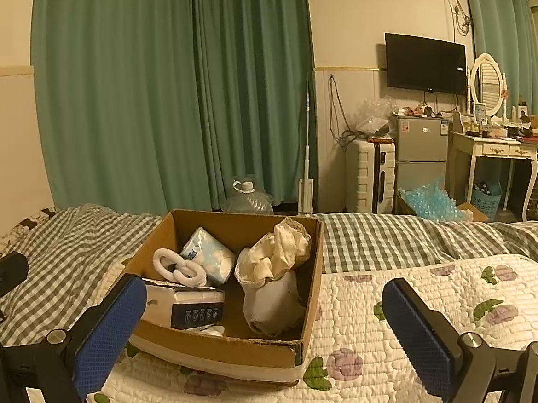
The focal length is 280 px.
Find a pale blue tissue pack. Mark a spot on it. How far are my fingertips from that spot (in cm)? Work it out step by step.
Where the fingertips would meet: at (267, 273), depth ≈ 12.9 cm
Pale blue tissue pack: at (208, 255), depth ≈ 38.1 cm
Forward = object depth - fingertip depth = 38.1 - 12.9 = 25.2 cm
Right of the fingertips ≈ -8.0 cm
Down from the fingertips ≈ 4.6 cm
Distance = √(forward² + right² + down²) = √(25.2² + (-8.0)² + 4.6²) = 26.8 cm
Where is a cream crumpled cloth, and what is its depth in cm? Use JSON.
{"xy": [280, 250], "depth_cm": 32.9}
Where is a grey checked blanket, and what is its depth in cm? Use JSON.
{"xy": [404, 241], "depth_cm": 46.8}
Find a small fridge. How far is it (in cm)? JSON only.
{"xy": [422, 153], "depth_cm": 167.1}
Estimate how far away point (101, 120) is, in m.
1.029
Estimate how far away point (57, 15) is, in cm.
66.7
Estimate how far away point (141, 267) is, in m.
0.322
